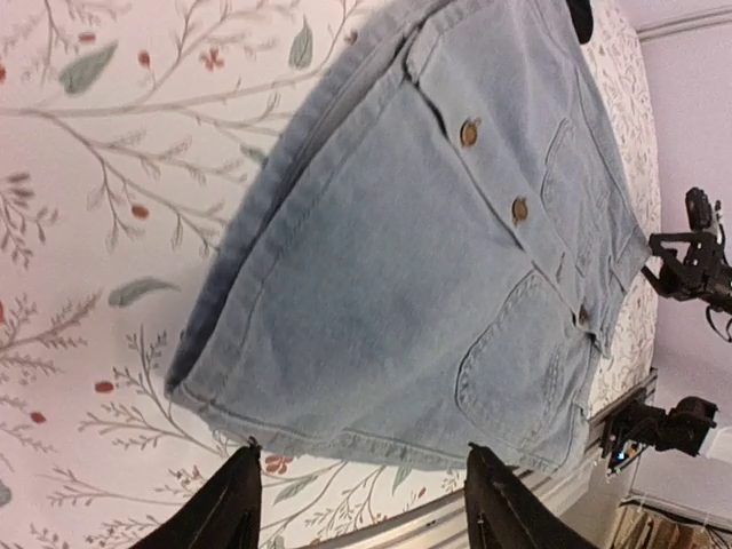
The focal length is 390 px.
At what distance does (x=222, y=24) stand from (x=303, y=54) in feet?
0.15

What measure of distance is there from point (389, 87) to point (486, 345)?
179mm

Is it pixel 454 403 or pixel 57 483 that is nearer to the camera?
pixel 57 483

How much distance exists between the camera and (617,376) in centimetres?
45.9

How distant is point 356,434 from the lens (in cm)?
20.3

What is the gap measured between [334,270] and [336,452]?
0.333 feet

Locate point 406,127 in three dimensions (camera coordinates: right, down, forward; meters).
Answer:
(0.025, -0.079, 0.208)

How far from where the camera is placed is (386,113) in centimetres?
19.8

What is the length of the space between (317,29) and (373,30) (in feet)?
0.13

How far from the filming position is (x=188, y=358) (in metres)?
0.16

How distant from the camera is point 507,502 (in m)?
0.06

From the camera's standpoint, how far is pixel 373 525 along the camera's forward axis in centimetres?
22.3

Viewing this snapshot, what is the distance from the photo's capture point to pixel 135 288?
0.15 m

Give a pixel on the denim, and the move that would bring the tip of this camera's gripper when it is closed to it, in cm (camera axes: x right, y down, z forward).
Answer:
[436, 252], offset (4.3, -6.2, 13.3)

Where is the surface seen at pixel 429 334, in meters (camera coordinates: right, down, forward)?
(0.040, 0.039, 0.228)

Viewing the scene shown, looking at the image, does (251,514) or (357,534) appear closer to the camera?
(251,514)

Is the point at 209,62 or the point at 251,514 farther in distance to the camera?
the point at 209,62

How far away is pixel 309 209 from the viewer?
18.1 cm
